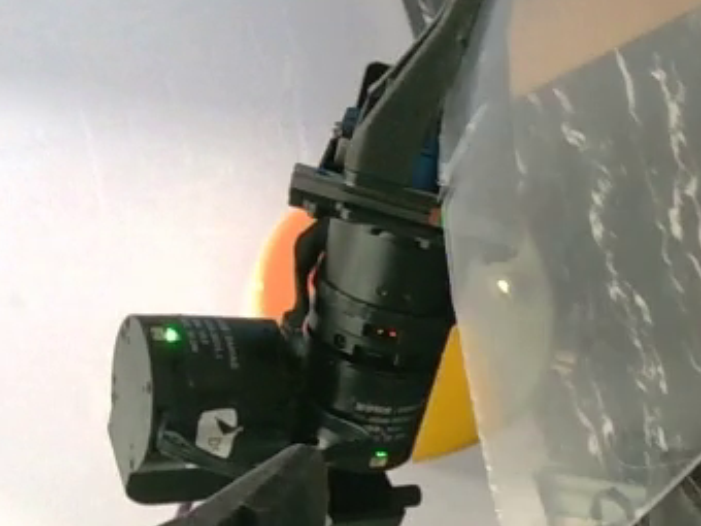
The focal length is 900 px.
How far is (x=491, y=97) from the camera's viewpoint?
288 millimetres

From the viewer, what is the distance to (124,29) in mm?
918

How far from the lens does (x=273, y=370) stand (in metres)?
0.338

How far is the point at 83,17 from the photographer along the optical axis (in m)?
0.914

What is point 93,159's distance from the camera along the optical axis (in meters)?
0.893

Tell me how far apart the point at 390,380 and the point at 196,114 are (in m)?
0.619

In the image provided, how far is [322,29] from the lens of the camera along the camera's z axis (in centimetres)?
95.1

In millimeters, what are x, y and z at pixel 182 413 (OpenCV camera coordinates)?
(-56, 52, 319)

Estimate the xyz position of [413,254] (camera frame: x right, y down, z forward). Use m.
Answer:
(0.023, -0.003, 0.324)

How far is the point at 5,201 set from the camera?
2.866ft

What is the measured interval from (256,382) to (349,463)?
5.4 centimetres

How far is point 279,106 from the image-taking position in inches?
36.61

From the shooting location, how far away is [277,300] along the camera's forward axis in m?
0.689

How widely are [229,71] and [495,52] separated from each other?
67.7 cm

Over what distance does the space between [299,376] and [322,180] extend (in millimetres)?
82

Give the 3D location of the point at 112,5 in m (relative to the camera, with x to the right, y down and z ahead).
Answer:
(-0.213, -0.237, 0.920)

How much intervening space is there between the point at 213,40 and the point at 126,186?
167 mm

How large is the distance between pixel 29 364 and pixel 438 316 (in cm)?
60.2
